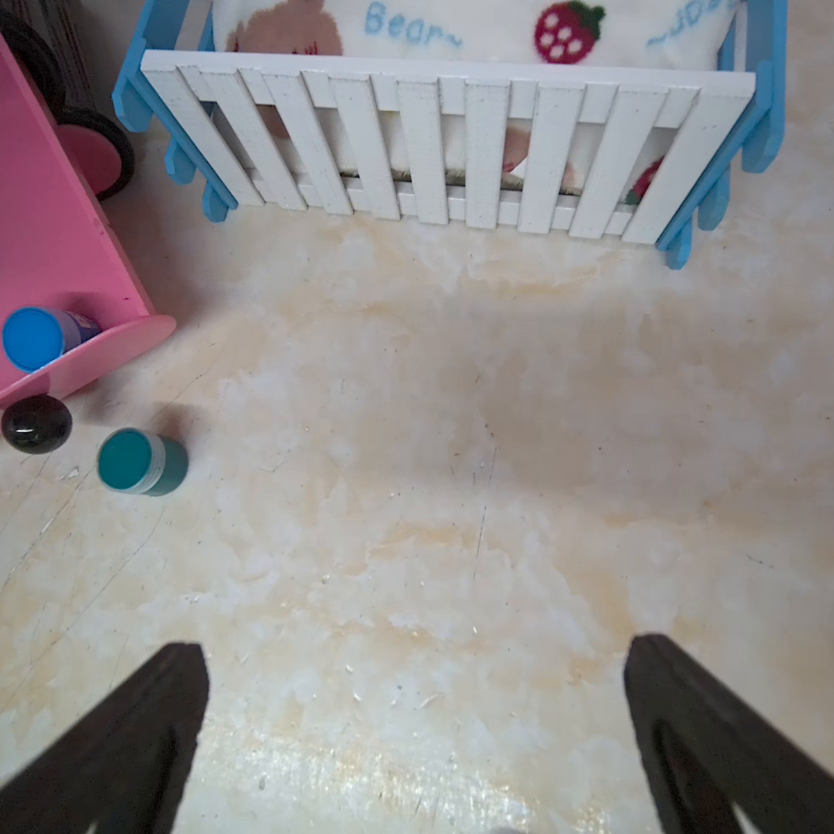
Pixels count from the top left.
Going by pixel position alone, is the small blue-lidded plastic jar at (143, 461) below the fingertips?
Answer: no
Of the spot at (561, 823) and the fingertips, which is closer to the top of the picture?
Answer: the fingertips
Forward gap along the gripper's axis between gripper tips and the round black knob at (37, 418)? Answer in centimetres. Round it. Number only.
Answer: 16
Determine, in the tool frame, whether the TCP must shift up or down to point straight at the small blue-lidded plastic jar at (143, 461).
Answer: down
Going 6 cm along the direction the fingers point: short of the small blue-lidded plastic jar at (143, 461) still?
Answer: yes
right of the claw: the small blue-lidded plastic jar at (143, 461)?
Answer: no
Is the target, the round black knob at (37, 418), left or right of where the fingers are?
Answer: left
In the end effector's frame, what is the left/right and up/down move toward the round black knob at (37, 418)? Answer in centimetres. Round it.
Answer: left by 20, down by 3
